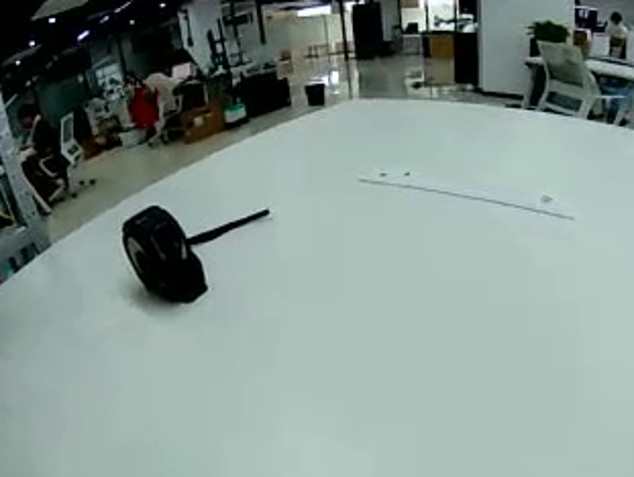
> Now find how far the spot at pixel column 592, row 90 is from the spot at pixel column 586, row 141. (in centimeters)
205 centimeters
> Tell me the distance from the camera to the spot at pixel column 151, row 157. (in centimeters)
442 centimeters
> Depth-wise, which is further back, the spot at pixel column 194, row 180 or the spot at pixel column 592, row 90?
The spot at pixel column 592, row 90
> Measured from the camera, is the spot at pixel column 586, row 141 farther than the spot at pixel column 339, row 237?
Yes
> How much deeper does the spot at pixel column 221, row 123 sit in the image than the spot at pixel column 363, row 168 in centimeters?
404 centimeters
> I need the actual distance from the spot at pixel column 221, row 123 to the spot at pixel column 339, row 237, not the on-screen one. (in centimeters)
458 centimeters
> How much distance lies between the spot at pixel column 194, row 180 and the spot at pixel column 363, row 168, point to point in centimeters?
32 centimeters
